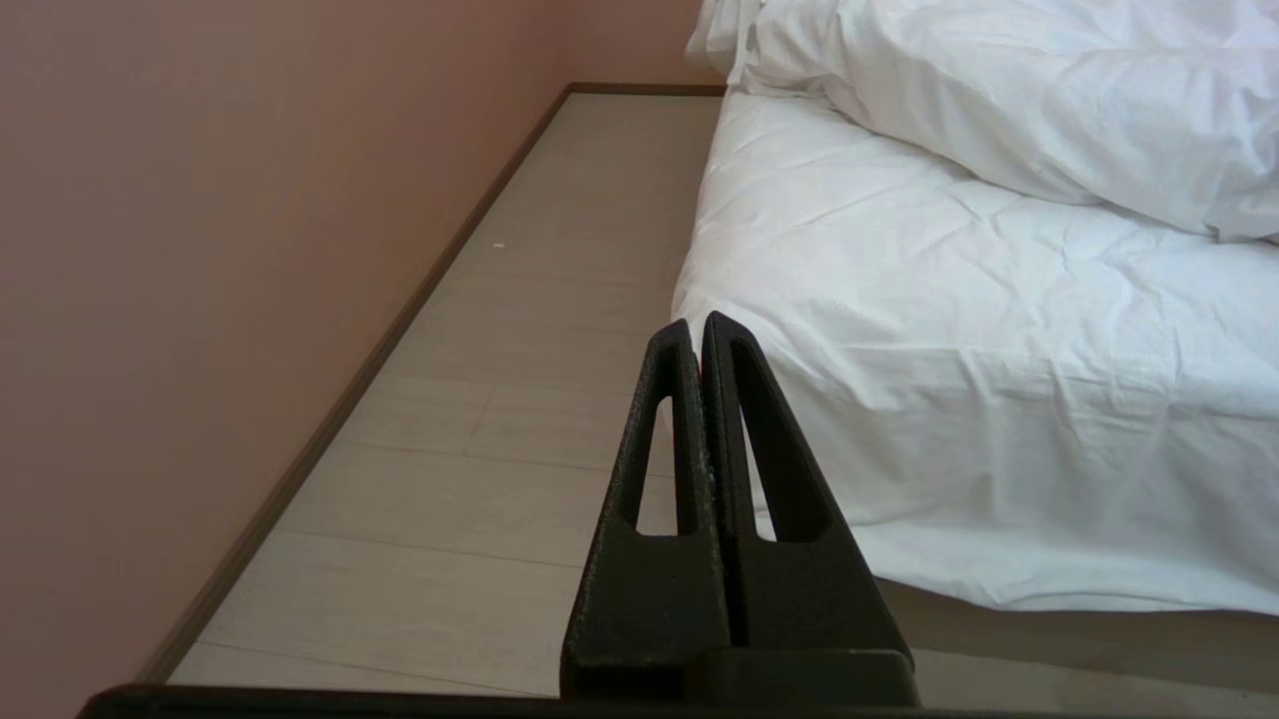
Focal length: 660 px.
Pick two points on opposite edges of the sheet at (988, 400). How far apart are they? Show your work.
Actual span: about 40.9 cm
Edge pixels: (928, 589), (1051, 203)
Span in pixels = sqrt((1051 - 928)^2 + (589 - 203)^2) = 405 px
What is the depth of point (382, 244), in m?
1.390
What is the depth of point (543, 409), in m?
1.292
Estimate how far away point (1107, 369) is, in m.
0.525
